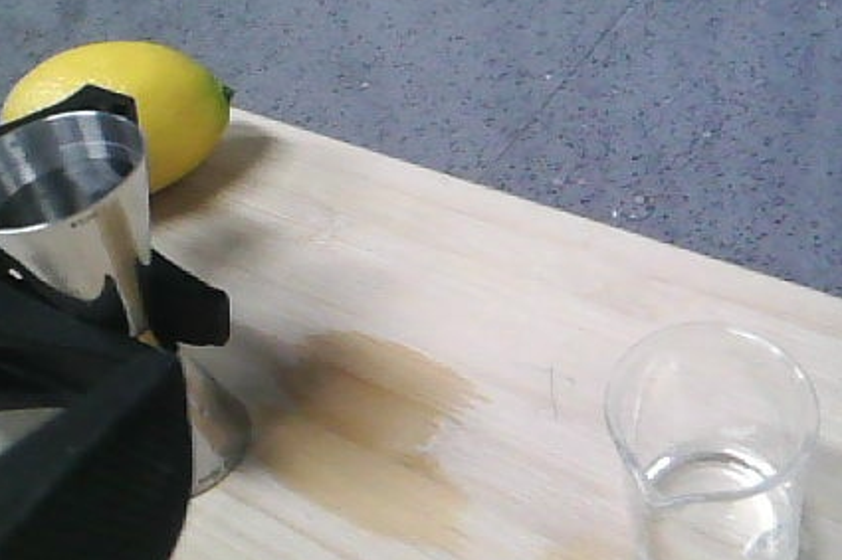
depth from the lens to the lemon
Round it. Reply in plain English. Its depth is about 15 inches.
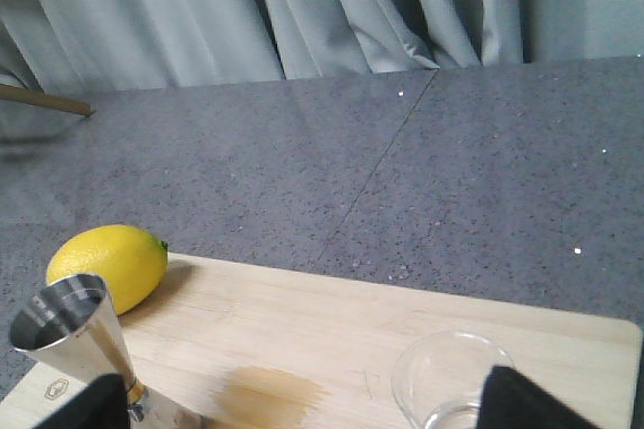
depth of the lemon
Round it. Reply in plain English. Its depth is about 15 inches.
